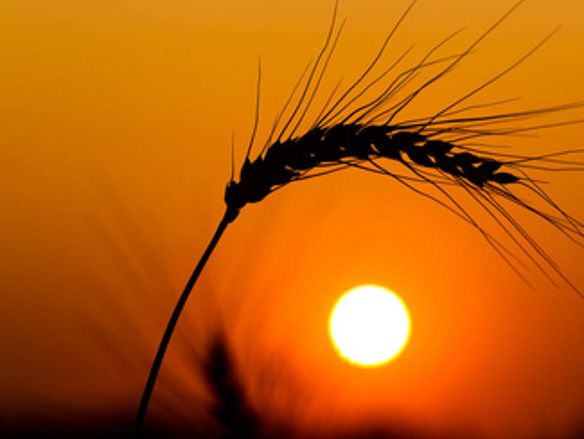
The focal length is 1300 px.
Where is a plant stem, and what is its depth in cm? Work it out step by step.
Location: (176, 317)
Edges: (135, 436), (229, 209)
Size in pixels = sqrt((229 - 135)^2 + (436 - 209)^2) = 246 px
Actual size: about 7.5 cm
Depth = focal length * actual size / size in pixels = 1300 * 7.5 / 246 = 39.6 cm
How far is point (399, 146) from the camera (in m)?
0.393
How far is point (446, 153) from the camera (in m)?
0.393
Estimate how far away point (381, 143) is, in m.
0.395
